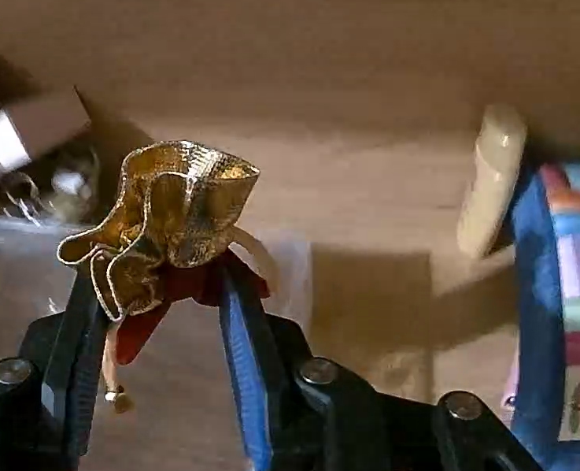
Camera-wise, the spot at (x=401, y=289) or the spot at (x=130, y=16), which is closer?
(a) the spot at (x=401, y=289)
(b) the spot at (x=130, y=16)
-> b
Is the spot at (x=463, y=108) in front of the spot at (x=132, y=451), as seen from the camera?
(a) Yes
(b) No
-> b
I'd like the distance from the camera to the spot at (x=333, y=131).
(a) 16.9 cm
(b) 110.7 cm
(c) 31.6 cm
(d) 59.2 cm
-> c
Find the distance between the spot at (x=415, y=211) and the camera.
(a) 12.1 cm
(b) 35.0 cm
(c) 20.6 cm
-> b
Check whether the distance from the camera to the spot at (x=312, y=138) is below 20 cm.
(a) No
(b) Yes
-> a
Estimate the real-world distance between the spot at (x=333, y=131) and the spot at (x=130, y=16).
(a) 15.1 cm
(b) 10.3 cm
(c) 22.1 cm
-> a
